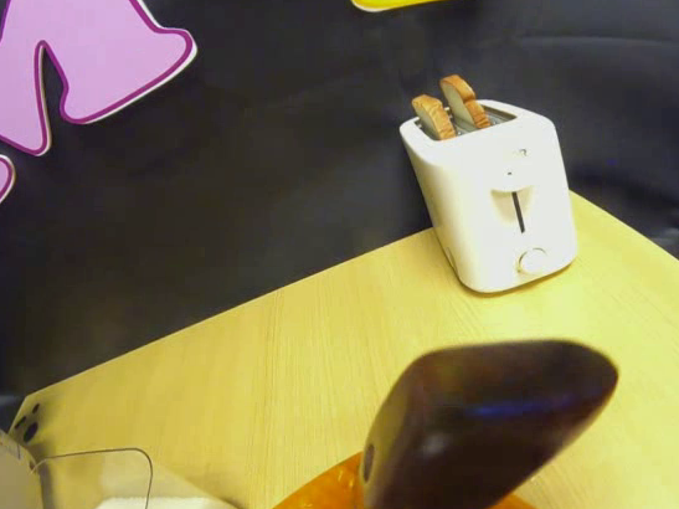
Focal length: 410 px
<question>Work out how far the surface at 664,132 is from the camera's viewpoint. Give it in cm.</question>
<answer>37.1</answer>
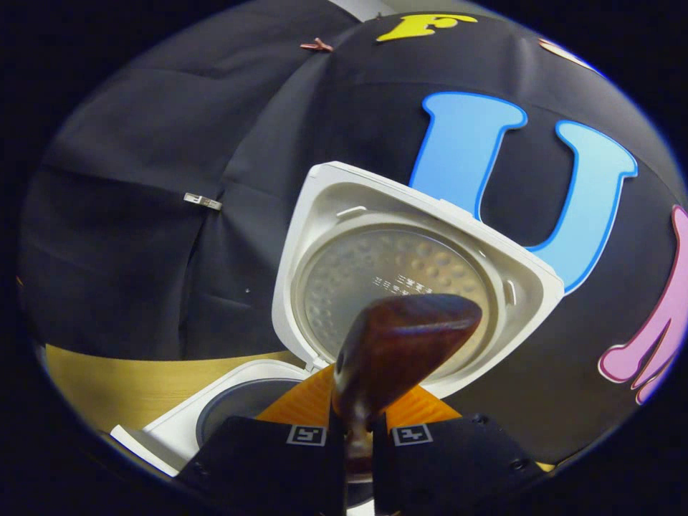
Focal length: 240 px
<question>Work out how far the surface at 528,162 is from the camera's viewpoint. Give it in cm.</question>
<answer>19.0</answer>
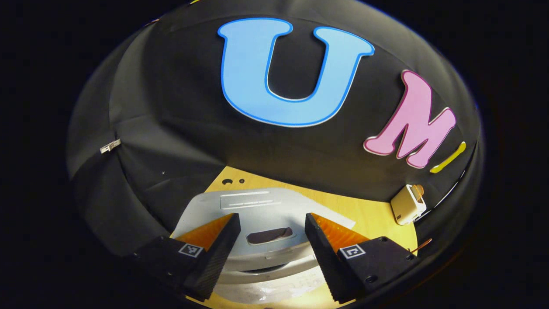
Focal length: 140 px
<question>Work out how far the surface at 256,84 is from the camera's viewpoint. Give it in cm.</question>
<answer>27.7</answer>
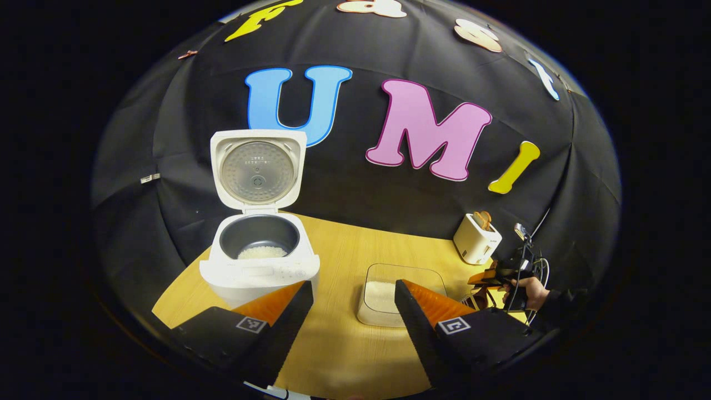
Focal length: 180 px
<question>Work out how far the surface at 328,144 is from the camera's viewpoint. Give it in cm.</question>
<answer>49.7</answer>
